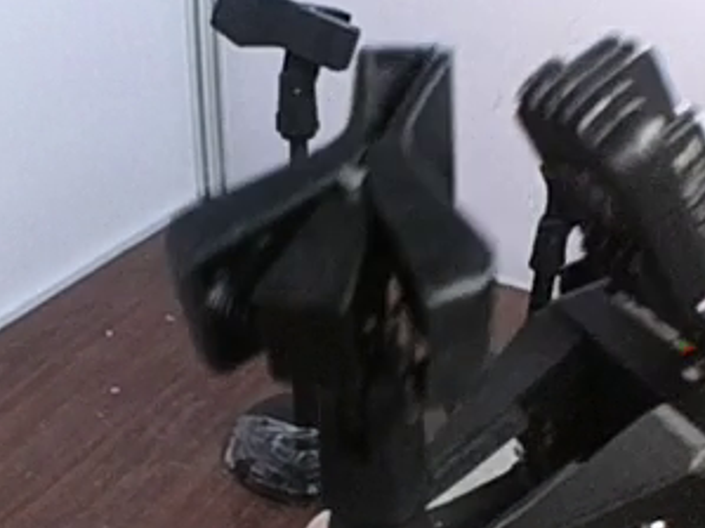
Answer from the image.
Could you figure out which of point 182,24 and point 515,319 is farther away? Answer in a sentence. Point 182,24, it's more distant.
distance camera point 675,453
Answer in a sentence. It's about 0.158 m away.
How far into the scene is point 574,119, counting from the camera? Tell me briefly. Close to 0.136 m.
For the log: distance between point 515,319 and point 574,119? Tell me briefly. Just about 0.619 m.
